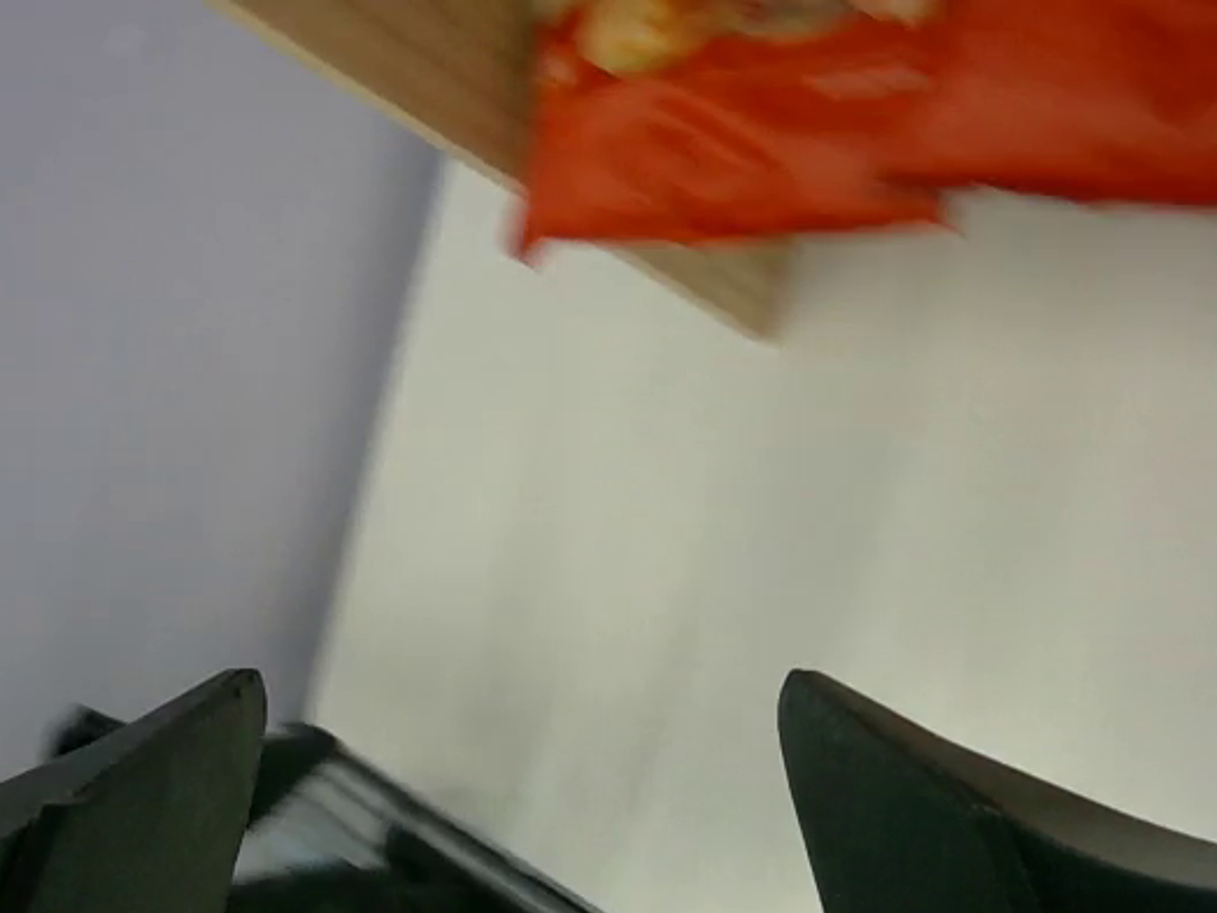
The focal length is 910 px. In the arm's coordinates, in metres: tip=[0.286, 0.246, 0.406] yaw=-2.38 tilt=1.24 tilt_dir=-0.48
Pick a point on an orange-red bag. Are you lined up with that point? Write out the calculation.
Orange-red bag: at (696, 122)
Where the gripper would land, going straight down: (1092, 748)
Gap right in the image ≈ -0.043 m
Gap up in the image ≈ 0.218 m
Image right, in the arm's axes = (cos(yaw), sin(yaw)) = (cos(-2.38), sin(-2.38)) = (-0.724, -0.690)
Image up, in the arm's axes = (-sin(yaw), cos(yaw)) = (0.690, -0.724)
Move = gap right × image right + gap up × image up = -0.043 × (-0.724, -0.690) + 0.218 × (0.690, -0.724) = (0.182, -0.128) m
Target = tip + move = (0.286, 0.246) + (0.182, -0.128) = (0.468, 0.118) m
Distance to move = √(0.182² + (-0.128)²) = 0.223 m
Lined up (within 0.02 m)? 0.223 ≥ 0.02, so no
